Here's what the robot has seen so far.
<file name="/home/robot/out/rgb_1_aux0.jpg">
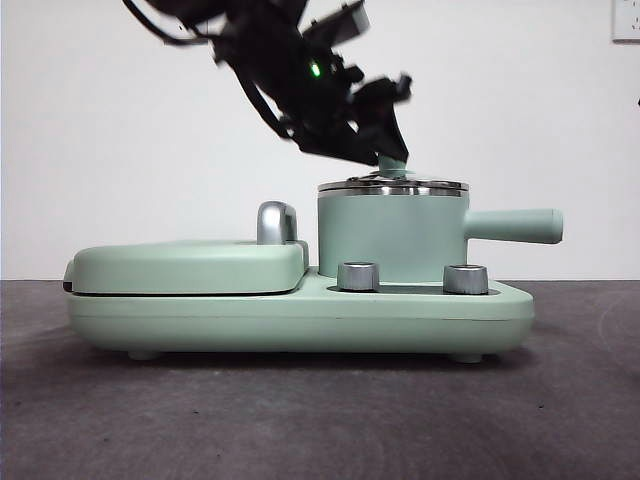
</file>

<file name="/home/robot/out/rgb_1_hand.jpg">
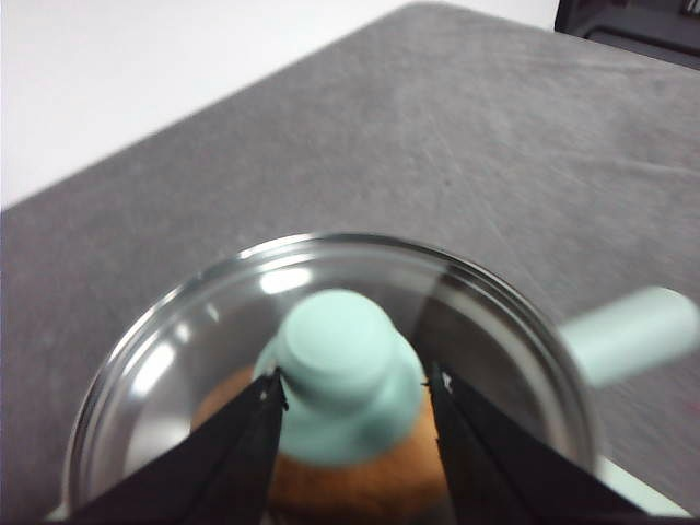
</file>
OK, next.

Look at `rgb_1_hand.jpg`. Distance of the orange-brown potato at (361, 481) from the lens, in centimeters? 13.7 cm
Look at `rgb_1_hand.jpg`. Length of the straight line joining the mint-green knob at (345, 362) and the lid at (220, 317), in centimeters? 9.2 cm
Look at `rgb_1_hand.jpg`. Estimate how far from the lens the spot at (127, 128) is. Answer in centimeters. 50.3 cm
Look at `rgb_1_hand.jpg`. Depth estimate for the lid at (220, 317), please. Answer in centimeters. 19.8 cm
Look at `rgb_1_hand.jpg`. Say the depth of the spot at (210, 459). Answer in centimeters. 8.2 cm
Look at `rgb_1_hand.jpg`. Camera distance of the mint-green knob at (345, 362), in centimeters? 12.2 cm
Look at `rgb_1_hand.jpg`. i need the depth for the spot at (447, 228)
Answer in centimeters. 41.9 cm
